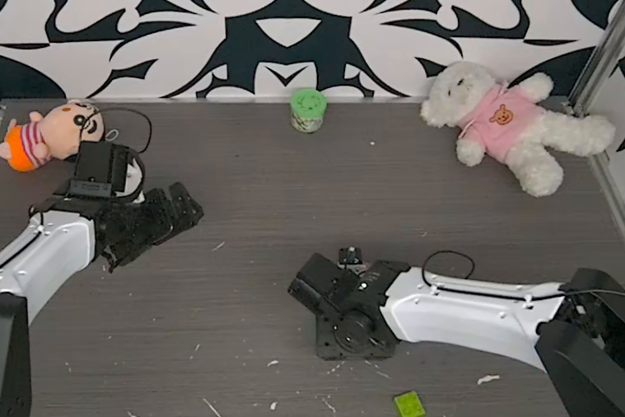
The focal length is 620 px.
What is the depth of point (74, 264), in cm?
63.6
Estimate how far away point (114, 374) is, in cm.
89.6
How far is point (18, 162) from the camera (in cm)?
107.7
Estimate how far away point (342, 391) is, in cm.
87.8
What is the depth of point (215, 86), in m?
1.237
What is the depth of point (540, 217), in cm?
104.6
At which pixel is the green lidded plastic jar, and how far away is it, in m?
(308, 105), 1.155 m
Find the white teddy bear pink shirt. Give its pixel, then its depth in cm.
(506, 124), 108.9 cm
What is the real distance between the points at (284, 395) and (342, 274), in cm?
24.7
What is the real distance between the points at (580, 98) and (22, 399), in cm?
115.3
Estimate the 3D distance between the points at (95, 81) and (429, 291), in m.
0.844
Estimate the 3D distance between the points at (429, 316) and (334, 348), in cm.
25.1
